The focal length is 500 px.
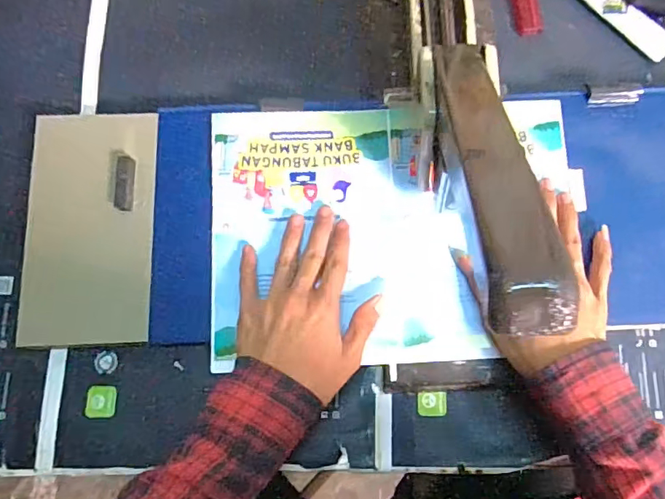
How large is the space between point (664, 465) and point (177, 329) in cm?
36.5

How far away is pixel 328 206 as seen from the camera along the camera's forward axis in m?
0.426

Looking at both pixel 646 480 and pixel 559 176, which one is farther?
pixel 559 176

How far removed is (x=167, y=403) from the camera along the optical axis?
16.81 inches

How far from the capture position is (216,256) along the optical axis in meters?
0.431

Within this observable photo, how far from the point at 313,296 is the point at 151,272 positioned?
0.151m

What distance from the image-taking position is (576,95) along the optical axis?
42.9 centimetres

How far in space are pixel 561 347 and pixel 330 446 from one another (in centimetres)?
20.3

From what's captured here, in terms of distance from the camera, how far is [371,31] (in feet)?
1.545

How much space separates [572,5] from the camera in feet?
1.555

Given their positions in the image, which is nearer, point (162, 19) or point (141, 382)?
point (141, 382)

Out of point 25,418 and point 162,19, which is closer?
point 25,418

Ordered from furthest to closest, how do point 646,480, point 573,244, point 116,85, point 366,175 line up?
point 116,85
point 366,175
point 573,244
point 646,480

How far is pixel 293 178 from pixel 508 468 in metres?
0.307

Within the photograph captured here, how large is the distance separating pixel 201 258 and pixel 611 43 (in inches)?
17.10

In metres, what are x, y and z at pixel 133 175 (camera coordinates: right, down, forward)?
(-0.169, -0.063, 0.455)

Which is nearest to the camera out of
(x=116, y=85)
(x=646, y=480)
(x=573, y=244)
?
(x=646, y=480)

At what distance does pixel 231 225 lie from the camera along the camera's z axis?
43.5 centimetres

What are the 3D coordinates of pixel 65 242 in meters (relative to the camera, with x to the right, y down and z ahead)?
(-0.220, -0.004, 0.442)

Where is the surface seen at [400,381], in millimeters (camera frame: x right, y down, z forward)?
(56, 107, 393)

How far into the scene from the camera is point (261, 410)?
32.9 centimetres

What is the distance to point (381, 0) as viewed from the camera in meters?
0.477

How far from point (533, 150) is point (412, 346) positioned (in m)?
0.199
